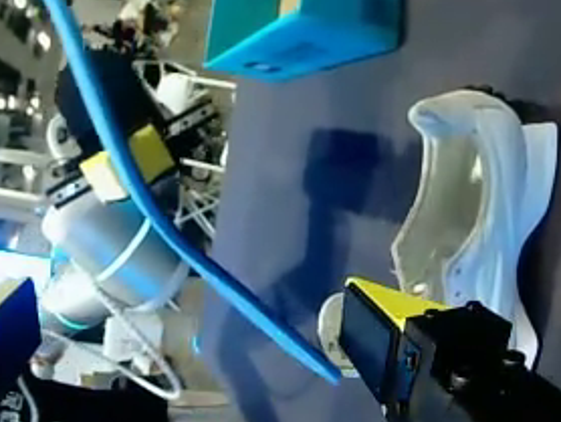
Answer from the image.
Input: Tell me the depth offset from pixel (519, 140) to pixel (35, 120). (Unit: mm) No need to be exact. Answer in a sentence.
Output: The additional distance from the camera to pixel (35, 120), beyond pixel (519, 140), is 5888 mm.
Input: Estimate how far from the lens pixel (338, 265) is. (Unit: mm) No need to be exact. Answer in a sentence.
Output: Judging by eye, pixel (338, 265) is 563 mm from the camera.
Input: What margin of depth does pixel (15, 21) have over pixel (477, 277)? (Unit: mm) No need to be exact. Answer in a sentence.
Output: The range offset of pixel (15, 21) beyond pixel (477, 277) is 5366 mm.
